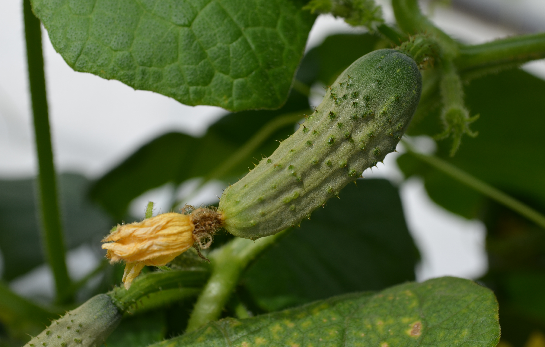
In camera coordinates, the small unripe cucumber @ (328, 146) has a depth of 6.5in.
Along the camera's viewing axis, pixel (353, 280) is 9.8in out.
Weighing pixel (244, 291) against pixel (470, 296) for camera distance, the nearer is pixel (470, 296).
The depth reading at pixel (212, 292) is 7.7in.
